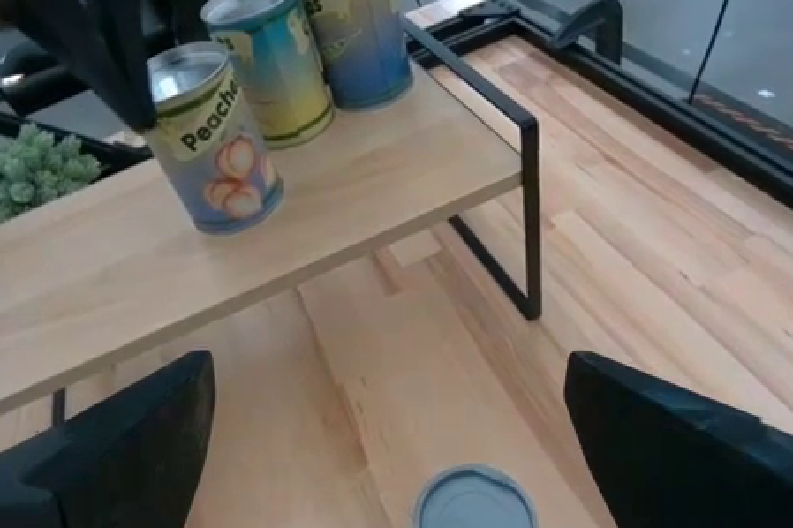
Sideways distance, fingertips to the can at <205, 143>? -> 9.0 cm to the left
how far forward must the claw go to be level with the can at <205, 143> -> 23.1 cm
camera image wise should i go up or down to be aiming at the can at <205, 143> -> up
